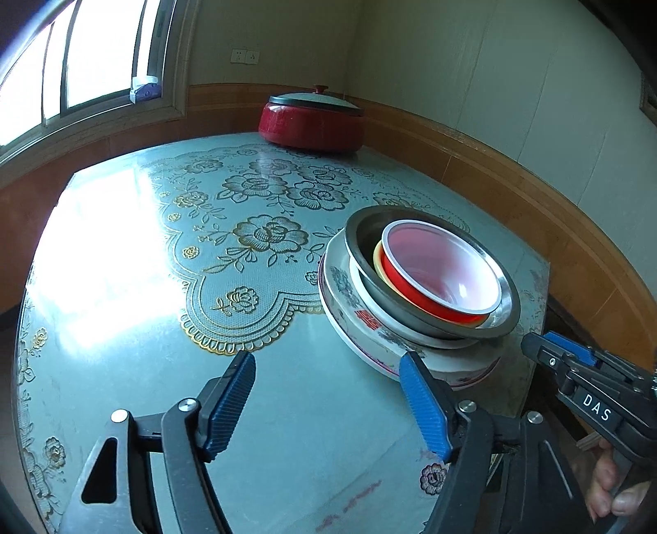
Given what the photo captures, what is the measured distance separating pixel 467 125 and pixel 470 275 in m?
1.333

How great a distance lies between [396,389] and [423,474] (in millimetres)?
75

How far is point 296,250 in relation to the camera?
28.7 centimetres

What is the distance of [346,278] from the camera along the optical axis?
199 mm

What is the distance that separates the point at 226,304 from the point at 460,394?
0.740 ft

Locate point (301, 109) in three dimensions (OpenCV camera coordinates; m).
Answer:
(-0.067, -0.449, 0.526)

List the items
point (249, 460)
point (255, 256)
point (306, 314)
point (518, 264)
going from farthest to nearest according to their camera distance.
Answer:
point (518, 264), point (255, 256), point (306, 314), point (249, 460)

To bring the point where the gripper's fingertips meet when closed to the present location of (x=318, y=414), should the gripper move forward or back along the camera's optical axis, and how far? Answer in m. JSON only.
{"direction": "forward", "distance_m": 0.030}

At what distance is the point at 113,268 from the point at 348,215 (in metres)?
0.334

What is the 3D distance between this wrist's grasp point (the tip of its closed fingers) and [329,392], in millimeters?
62

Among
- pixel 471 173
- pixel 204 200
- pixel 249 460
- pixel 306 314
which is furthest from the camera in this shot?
pixel 471 173

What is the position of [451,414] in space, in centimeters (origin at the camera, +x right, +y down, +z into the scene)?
(4.1, 4.2, 6.8)

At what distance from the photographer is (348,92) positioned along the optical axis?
4.688 feet

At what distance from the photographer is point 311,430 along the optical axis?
0.151m

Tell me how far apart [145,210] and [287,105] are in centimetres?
46.0

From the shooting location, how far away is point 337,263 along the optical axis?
0.689 feet

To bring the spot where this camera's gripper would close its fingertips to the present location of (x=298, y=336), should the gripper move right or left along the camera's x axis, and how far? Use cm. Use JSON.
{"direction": "left", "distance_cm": 2.4}

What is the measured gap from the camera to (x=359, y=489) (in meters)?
0.124

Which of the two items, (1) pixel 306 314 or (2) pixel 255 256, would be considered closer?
(1) pixel 306 314

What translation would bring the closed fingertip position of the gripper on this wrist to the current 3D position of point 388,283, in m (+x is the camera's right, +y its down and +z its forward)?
(0.041, -0.037, 0.037)

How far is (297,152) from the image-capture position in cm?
59.9

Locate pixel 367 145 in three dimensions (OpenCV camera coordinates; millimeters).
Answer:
(276, -983, 1547)

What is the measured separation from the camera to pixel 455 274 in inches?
8.73

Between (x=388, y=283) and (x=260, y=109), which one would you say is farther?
(x=260, y=109)

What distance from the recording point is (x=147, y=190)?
1.116 ft

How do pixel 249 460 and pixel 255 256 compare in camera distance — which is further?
pixel 255 256

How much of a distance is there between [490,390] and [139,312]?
13.36 inches
